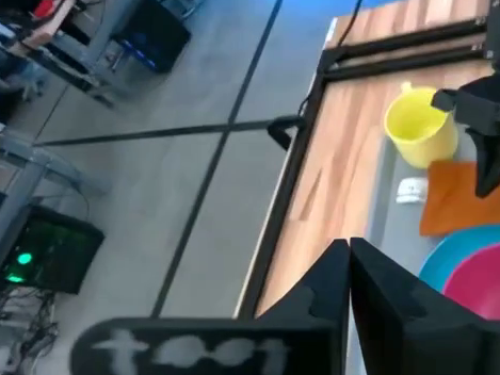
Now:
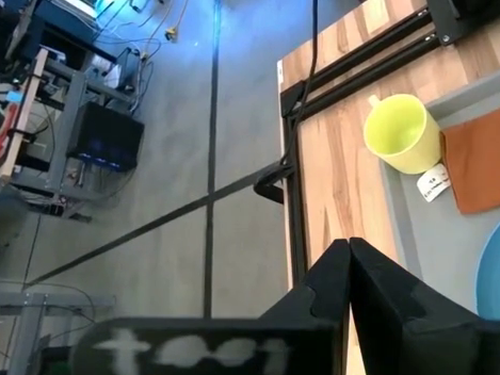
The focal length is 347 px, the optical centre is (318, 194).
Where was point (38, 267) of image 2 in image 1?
[51, 132]
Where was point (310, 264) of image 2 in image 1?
[289, 212]
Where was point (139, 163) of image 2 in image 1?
[174, 70]
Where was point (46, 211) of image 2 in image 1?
[74, 82]
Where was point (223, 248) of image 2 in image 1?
[223, 178]
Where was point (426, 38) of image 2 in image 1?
[473, 47]
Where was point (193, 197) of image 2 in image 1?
[213, 121]
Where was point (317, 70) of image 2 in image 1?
[364, 40]
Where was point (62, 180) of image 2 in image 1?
[98, 59]
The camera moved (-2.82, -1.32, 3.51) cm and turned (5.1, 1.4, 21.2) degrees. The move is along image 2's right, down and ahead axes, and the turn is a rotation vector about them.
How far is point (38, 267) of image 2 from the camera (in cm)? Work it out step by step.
In image 1: (51, 132)
Lens distortion: small
Without the rotation = (51, 132) rotated by (-5.1, -1.4, -21.2) degrees = (38, 266)
Disparity in y = 266 − 267 = -1 px, too small to triangulate
Depth ≈ 409.6 cm
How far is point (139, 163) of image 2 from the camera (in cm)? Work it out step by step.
In image 1: (174, 70)
Lens distortion: small
Without the rotation = (174, 70) rotated by (-5.1, -1.4, -21.2) degrees = (138, 163)
Disparity in x = 138 − 139 = -1 px, too small to triangulate
Depth ≈ 323.9 cm
